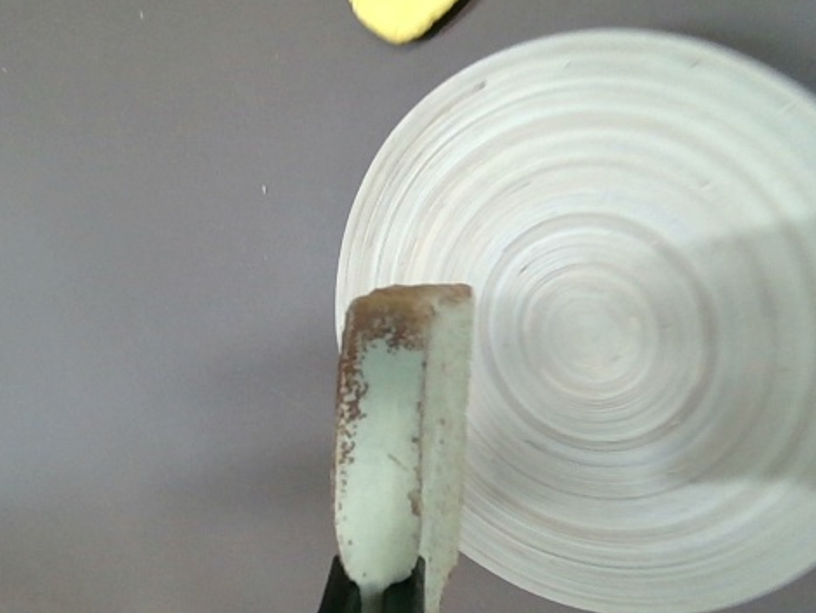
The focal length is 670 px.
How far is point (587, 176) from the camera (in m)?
0.329
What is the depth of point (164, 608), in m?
0.683
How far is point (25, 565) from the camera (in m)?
0.851
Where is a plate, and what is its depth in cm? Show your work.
Location: (686, 250)
Edge pixels: (503, 50), (792, 579)
Span in the image = √((792 - 503)² + (579 - 50)²) = 603 px
Real span ≈ 28.5 cm
Distance = focal length × real span / span in the image = 670 × 28.5 / 603 = 31.7 cm
